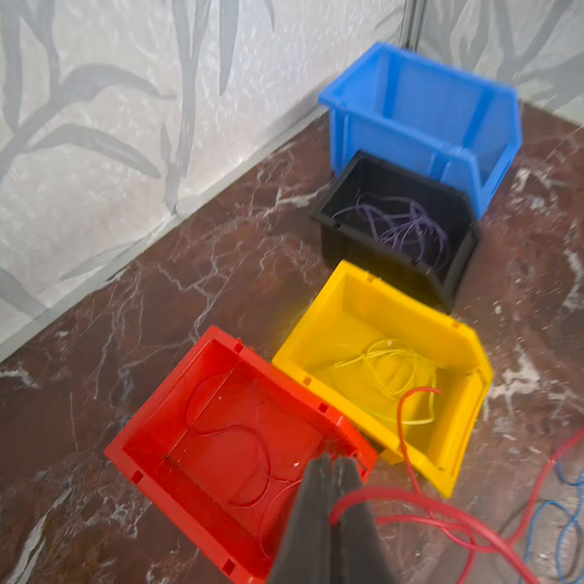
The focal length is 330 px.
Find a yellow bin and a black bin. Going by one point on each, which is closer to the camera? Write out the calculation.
Yellow bin: at (370, 345), depth ≈ 36.9 cm
Black bin: at (374, 183), depth ≈ 42.5 cm
Compare the depths: 36.9 < 42.5
Answer: yellow bin
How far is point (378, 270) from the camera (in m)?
0.370
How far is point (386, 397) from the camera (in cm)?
34.2
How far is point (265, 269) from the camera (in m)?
0.418
